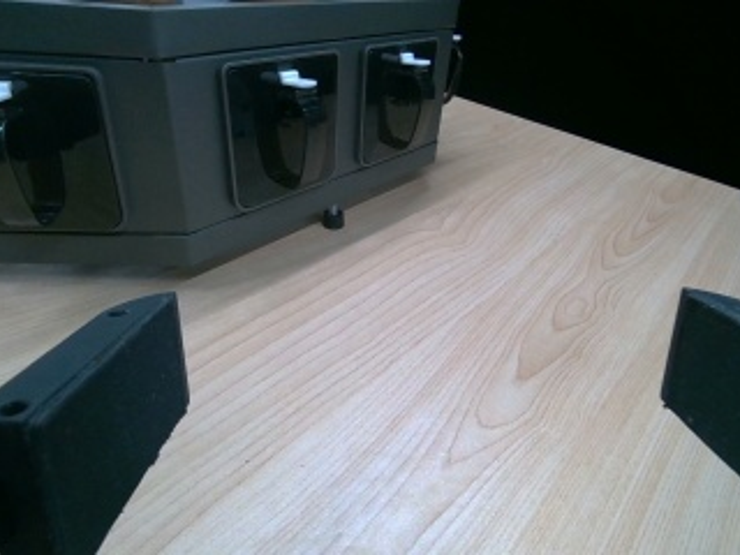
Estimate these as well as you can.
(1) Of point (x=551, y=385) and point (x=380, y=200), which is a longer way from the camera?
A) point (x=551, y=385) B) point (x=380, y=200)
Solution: B
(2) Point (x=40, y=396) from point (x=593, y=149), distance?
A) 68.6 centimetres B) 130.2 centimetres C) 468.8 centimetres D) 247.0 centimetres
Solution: A
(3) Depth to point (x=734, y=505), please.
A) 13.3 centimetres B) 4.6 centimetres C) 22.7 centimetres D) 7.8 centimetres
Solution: C
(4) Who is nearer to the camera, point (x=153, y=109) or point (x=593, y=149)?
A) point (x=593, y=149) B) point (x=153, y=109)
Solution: B
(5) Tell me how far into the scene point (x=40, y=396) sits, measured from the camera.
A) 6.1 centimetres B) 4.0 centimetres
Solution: A
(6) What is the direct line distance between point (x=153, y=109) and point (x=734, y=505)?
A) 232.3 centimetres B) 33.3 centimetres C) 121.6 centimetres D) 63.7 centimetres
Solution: B
